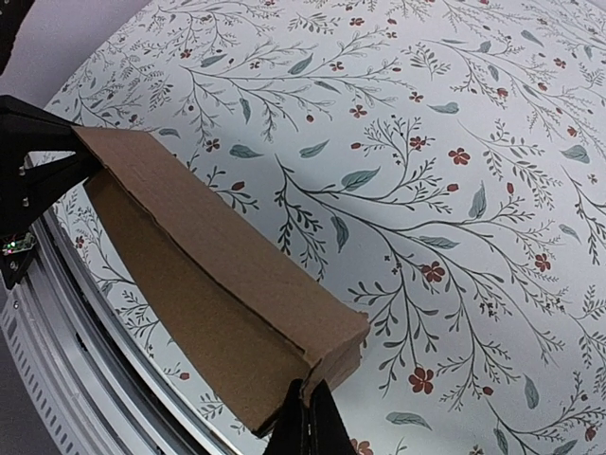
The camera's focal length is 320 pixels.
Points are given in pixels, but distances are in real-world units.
the point at (563, 218) to the point at (196, 72) dist	39 centimeters.
the point at (196, 72) vs the point at (120, 146) depth delta	16 centimeters.
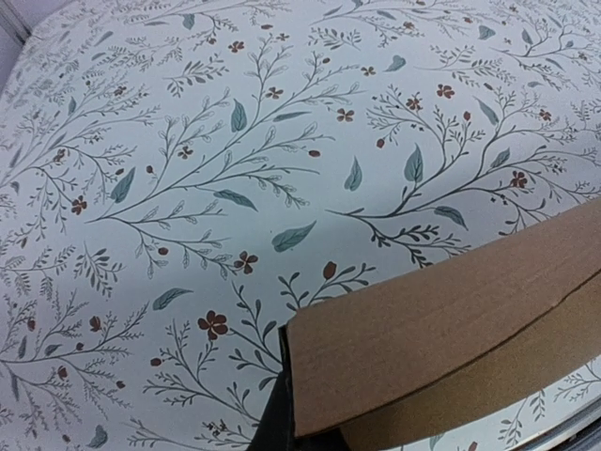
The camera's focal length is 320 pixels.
the point at (185, 345) to the point at (342, 286) dist	11 centimeters.
the point at (192, 255) vs the point at (375, 323) depth delta	12 centimeters.
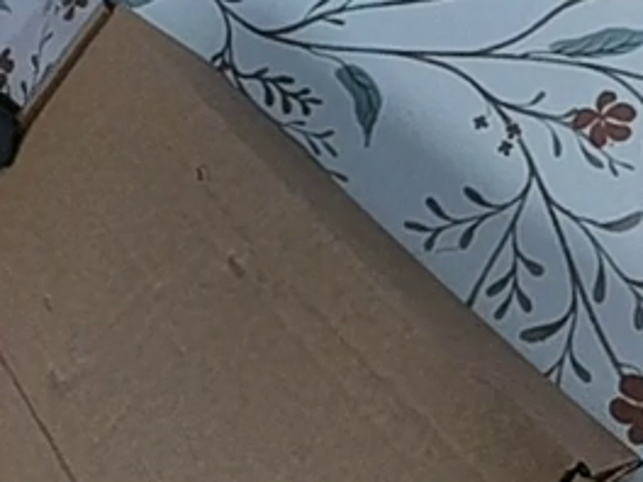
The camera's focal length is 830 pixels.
the point at (154, 337) to the point at (347, 295) dist	5 centimeters.
the point at (407, 98) vs the point at (154, 337) depth delta	5 centimeters.
